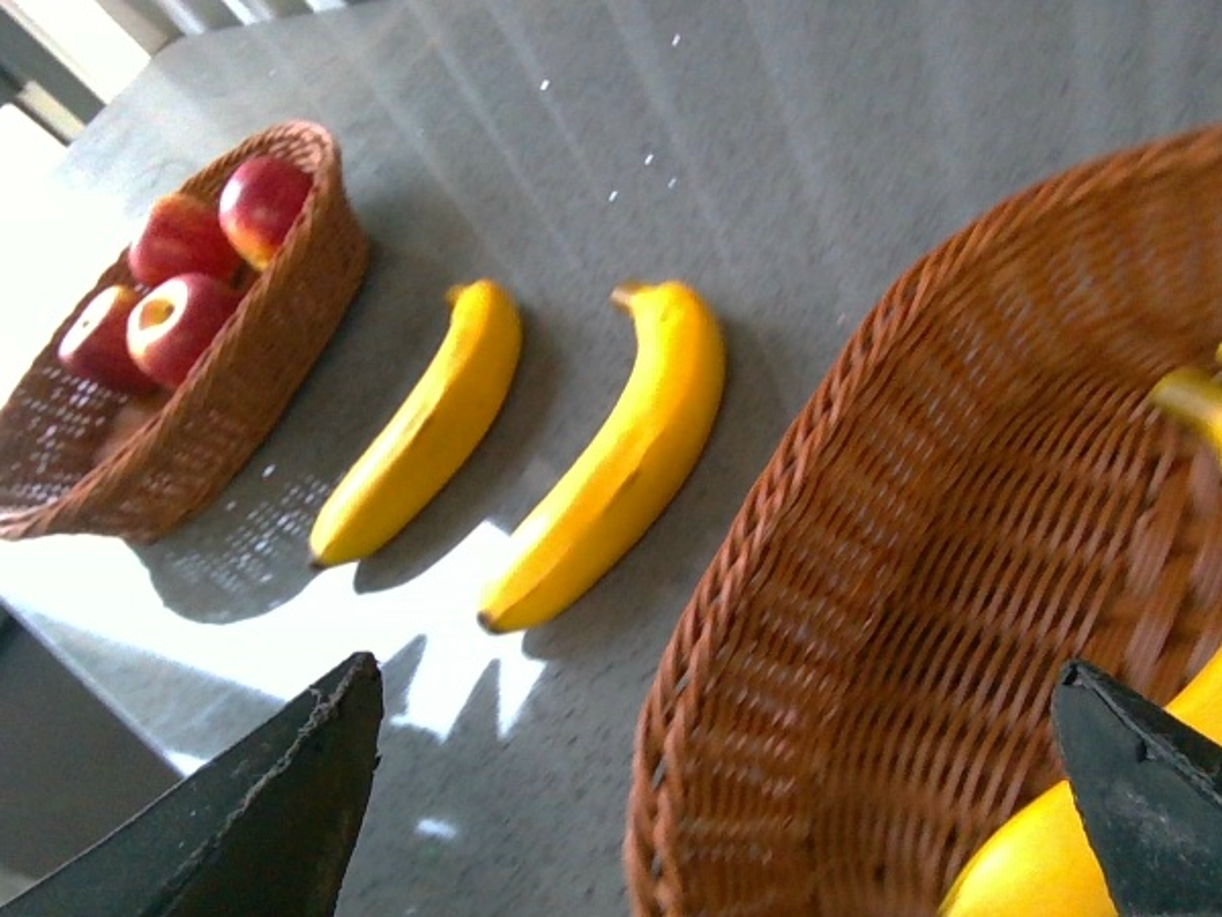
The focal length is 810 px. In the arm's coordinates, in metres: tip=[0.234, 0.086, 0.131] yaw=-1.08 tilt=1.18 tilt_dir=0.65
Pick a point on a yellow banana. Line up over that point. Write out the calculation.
Yellow banana: pixel (640, 457)
Spot straight below the gripper: (895, 903)
Offset right in the picture ≈ -0.067 m
Offset up in the picture ≈ 0.156 m
Picture right, in the arm's axes = (cos(yaw), sin(yaw)) = (cos(-1.08), sin(-1.08)) = (0.471, -0.882)
Picture up, in the arm's axes = (-sin(yaw), cos(yaw)) = (0.882, 0.471)
Move = offset right · picture right + offset up · picture up = -0.067 · (0.471, -0.882) + 0.156 · (0.882, 0.471) = (0.106, 0.133) m
Target = tip + move = (0.234, 0.086) + (0.106, 0.133) = (0.340, 0.219) m
Length of the move = √(0.106² + 0.133²) = 0.170 m
Lined up to begin with (within 0.02 m)? 0.170 ≥ 0.02, so no
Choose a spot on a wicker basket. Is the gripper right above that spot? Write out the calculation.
Wicker basket: pixel (218, 416)
Spot straight below the gripper: (895, 903)
Offset right in the picture ≈ -0.325 m
Offset up in the picture ≈ 0.260 m
Picture right, in the arm's axes = (cos(yaw), sin(yaw)) = (cos(-1.08), sin(-1.08)) = (0.471, -0.882)
Picture up, in the arm's axes = (-sin(yaw), cos(yaw)) = (0.882, 0.471)
Move = offset right · picture right + offset up · picture up = -0.325 · (0.471, -0.882) + 0.260 · (0.882, 0.471) = (0.076, 0.409) m
Target = tip + move = (0.234, 0.086) + (0.076, 0.409) = (0.310, 0.495) m
Length of the move = √(0.076² + 0.409²) = 0.416 m
Lined up (within 0.02 m)? 0.416 ≥ 0.02, so no
